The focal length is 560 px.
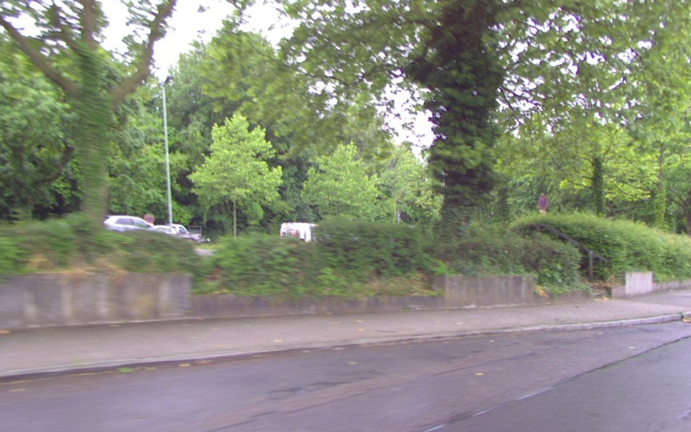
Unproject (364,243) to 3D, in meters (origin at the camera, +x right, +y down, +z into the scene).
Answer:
(0.39, 0.56, 11.72)

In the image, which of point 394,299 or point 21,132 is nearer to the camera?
point 394,299

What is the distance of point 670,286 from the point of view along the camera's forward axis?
2135 cm

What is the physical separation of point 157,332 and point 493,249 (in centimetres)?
829

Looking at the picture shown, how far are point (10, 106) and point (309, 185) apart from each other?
33526 millimetres

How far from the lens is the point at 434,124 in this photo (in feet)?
45.9

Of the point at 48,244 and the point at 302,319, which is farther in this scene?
the point at 302,319

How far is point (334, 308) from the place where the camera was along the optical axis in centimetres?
1074

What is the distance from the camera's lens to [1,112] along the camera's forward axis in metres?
25.9

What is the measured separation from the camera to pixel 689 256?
2351cm

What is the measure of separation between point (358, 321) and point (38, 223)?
5498mm

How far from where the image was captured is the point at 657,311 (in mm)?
13722

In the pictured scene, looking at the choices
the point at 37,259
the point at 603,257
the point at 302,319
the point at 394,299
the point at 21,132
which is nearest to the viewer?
the point at 37,259

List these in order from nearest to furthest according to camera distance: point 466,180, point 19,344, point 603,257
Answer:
point 19,344
point 466,180
point 603,257

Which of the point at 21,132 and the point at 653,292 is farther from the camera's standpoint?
the point at 21,132

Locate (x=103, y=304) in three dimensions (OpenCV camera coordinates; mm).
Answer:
(-3719, 1299, 8374)

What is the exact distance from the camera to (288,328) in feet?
28.9

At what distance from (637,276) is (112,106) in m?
16.4

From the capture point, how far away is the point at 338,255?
11.6m

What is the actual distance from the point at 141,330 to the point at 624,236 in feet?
49.0

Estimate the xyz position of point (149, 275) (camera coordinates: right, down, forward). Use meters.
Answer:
(-3.15, 0.92, 8.83)

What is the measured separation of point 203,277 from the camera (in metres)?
10.00

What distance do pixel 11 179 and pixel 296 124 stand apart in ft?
67.7
